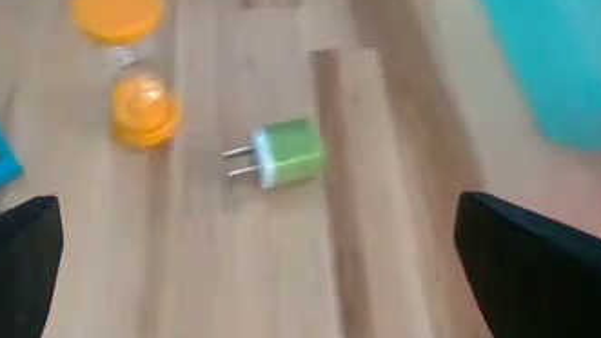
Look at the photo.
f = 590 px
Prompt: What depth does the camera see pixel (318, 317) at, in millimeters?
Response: 302

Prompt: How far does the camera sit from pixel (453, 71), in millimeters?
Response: 386

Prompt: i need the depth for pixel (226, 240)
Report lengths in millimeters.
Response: 318

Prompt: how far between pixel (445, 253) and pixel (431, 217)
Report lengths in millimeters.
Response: 21

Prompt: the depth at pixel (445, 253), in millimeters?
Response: 324

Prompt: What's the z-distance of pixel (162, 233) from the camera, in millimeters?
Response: 317

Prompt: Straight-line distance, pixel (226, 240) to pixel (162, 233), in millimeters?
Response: 35

